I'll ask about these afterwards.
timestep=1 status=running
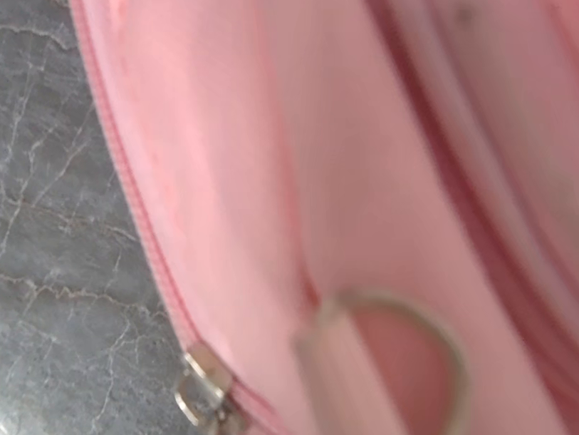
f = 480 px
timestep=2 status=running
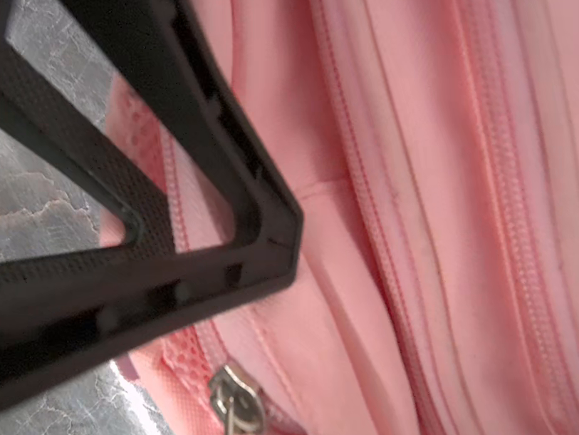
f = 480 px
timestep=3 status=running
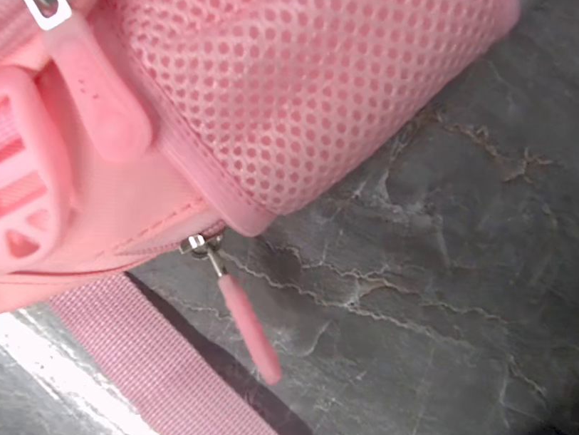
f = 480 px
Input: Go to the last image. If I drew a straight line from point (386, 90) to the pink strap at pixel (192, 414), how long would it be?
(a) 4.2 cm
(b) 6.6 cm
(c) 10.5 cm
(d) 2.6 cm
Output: c
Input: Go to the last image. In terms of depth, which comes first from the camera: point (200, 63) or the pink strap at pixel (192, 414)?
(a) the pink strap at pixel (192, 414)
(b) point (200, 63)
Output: b
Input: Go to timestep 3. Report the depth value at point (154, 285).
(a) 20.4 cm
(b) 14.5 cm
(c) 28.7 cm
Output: b
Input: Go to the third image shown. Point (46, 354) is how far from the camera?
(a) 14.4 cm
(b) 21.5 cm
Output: a
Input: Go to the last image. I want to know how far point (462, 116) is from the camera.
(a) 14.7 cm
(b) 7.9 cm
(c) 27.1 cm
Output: a
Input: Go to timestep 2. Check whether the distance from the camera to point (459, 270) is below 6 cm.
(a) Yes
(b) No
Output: b
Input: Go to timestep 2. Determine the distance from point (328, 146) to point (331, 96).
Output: 1.0 cm
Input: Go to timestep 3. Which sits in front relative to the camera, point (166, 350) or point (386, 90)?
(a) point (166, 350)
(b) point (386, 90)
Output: b
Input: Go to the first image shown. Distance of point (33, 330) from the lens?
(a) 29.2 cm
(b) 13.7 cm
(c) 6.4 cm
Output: b
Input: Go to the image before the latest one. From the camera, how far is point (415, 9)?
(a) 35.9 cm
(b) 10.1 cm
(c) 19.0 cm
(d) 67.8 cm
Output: b
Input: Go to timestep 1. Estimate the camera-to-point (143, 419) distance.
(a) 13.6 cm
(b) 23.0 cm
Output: a
